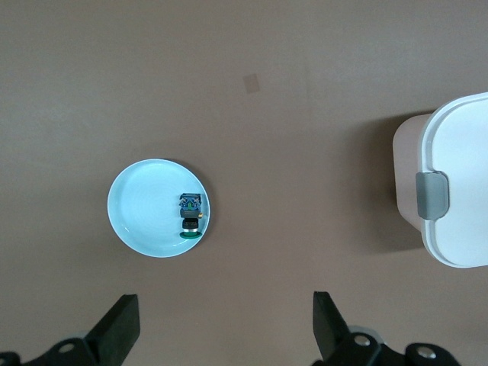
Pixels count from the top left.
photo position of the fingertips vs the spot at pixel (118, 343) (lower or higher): higher
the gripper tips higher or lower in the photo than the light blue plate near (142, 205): lower
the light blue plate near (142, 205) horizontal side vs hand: left
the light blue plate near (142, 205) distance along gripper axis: 38.3 cm
